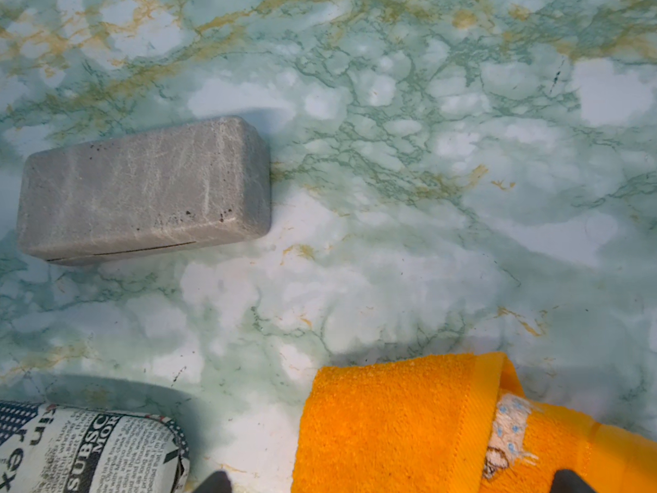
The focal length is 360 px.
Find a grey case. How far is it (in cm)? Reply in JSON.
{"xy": [145, 190], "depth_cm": 22.6}
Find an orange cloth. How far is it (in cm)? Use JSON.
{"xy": [394, 473], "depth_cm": 17.1}
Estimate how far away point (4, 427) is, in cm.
21.3
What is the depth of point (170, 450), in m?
0.207
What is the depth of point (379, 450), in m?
0.174
